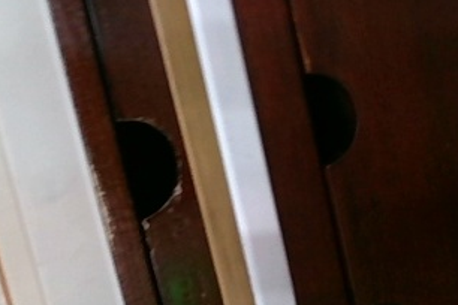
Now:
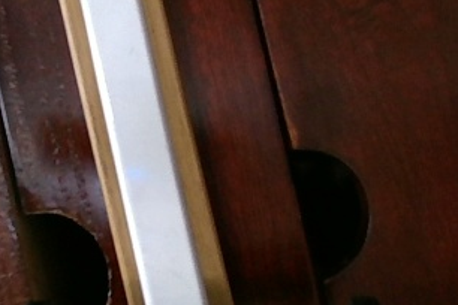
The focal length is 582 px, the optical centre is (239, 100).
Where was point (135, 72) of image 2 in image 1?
[219, 17]
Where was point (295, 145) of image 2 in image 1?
[308, 70]
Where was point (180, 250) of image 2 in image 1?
[249, 140]
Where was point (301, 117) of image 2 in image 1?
[312, 49]
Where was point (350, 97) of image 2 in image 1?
[346, 35]
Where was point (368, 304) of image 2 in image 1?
on the gripper
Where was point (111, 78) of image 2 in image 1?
[202, 21]
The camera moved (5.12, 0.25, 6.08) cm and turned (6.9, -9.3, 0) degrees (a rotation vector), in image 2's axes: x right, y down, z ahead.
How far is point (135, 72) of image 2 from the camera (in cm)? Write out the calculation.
Match in image 1: (219, 17)
Lens distortion: small
With the camera's turn undone = (219, 17) rotated by (-6.9, 9.3, 0) degrees = (314, 87)
Parallax in x = 314 - 135 = 179 px
Pixels from centre = 314 - 239 = 75 px
Depth = (focal length * move right - pixels from centre * move ahead) / parallax = (582 * 5.12 - 75 * 6.08) / 179 = (2979.84 - 456) / 179 = 2523.84 / 179 = 14.1 cm
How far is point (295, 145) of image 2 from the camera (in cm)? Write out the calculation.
Match in image 1: (308, 70)
Lens distortion: small
With the camera's turn undone = (308, 70) rotated by (-6.9, 9.3, 0) degrees = (407, 141)
Parallax in x = 407 - 295 = 112 px
Pixels from centre = 407 - 239 = 168 px
Depth = (focal length * move right - pixels from centre * move ahead) / parallax = (582 * 5.12 - 168 * 6.08) / 112 = (2979.84 - 1021.44) / 112 = 1958.4 / 112 = 17.5 cm
